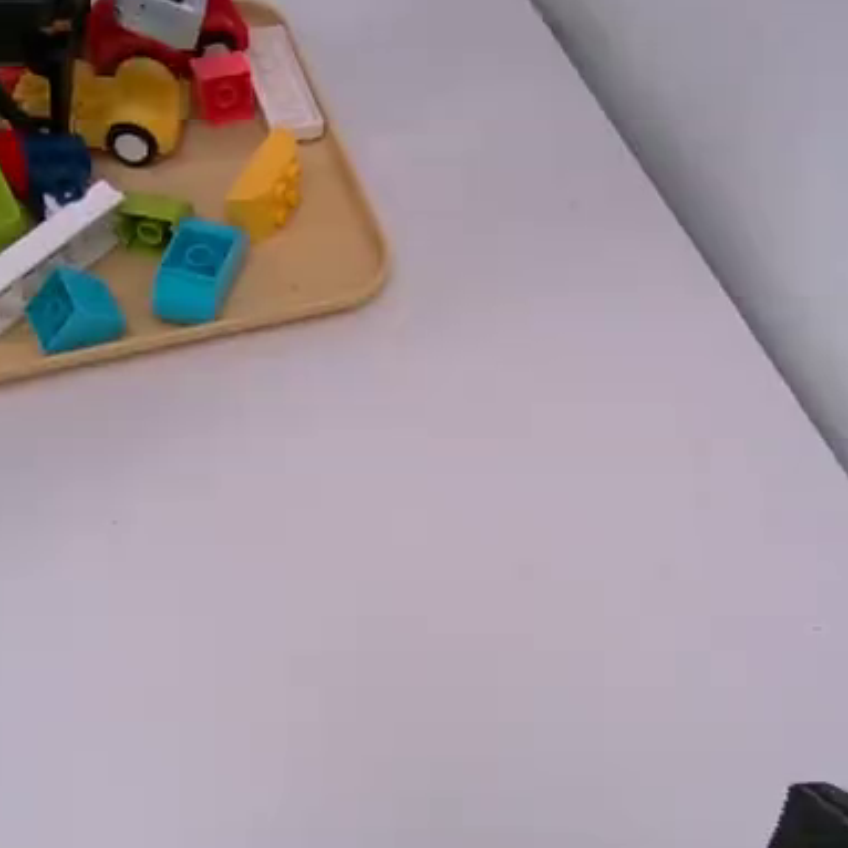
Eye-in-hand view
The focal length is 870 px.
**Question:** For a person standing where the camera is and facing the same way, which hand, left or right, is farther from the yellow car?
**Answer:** right

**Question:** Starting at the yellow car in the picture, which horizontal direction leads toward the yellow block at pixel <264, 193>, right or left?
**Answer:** right

